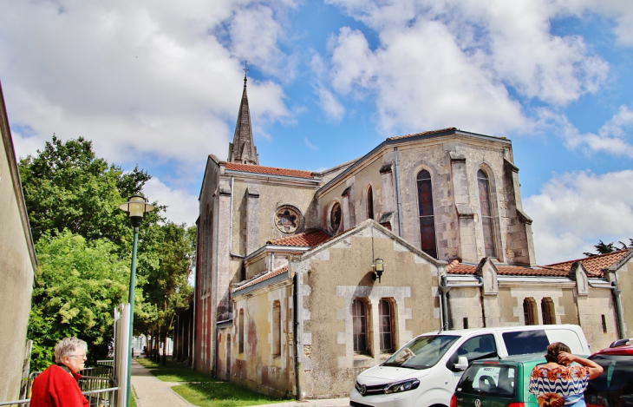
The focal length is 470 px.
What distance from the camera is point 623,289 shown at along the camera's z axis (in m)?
17.9

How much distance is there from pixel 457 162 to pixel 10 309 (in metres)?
16.2

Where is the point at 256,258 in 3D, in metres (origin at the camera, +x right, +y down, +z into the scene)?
(-2.89, 2.62, 22.41)

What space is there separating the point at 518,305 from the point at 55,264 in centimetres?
1648

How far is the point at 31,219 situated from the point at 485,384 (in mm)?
25984

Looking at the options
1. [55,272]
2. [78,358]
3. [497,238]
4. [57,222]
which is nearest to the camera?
[78,358]

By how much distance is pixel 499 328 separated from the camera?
30.6 ft

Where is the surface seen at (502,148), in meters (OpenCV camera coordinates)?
(8.39, -2.47, 21.11)

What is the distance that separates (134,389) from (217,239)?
27.4 feet

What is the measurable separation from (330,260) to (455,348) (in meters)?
5.49

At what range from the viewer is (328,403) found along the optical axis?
11867 mm

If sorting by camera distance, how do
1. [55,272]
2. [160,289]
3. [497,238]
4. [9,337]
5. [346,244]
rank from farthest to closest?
[160,289], [497,238], [55,272], [346,244], [9,337]

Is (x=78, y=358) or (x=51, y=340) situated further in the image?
(x=51, y=340)

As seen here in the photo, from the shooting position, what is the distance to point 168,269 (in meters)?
33.8

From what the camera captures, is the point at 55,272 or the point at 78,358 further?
the point at 55,272

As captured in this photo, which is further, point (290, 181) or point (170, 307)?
point (170, 307)

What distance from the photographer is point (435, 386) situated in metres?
8.34

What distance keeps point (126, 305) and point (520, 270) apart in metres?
14.4

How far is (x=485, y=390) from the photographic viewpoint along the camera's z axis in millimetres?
6566

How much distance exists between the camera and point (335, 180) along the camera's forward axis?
25.8 m

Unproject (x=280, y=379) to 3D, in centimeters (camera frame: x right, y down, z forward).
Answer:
(-104, 511, 1358)

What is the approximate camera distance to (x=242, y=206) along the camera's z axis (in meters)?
25.8

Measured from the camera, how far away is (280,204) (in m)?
26.7
